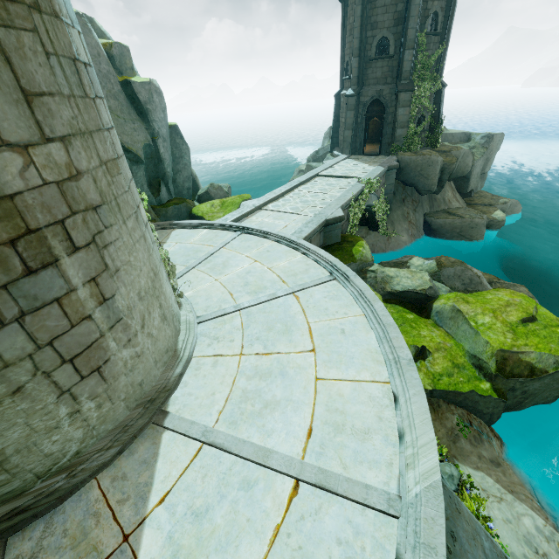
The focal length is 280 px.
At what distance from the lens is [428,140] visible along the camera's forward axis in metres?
20.5

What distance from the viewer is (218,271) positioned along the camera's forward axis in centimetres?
831

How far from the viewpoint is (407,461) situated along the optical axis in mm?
3654

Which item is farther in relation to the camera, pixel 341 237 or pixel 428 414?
pixel 341 237

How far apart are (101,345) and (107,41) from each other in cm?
1356

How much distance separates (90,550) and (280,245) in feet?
25.6

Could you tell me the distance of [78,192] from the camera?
3312 millimetres

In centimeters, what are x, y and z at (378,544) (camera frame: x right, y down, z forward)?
(109, 291, 306)

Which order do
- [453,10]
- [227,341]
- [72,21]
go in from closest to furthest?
1. [72,21]
2. [227,341]
3. [453,10]

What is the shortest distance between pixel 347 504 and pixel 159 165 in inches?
568

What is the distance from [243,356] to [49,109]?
450 centimetres

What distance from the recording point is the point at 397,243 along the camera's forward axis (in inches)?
742

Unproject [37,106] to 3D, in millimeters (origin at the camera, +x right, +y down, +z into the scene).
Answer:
(-2452, -1752, 2838)

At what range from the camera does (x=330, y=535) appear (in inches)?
124

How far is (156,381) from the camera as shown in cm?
491

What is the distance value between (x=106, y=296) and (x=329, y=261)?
568 cm

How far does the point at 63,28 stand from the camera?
3209mm

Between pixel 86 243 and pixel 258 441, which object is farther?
pixel 258 441

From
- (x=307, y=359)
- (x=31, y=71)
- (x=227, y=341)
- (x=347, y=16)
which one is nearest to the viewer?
(x=31, y=71)

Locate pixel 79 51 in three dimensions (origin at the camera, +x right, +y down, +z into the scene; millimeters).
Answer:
(-2535, -2902, 3551)

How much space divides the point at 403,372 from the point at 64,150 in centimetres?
560

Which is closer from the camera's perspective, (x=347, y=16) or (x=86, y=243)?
(x=86, y=243)

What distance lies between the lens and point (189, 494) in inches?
142
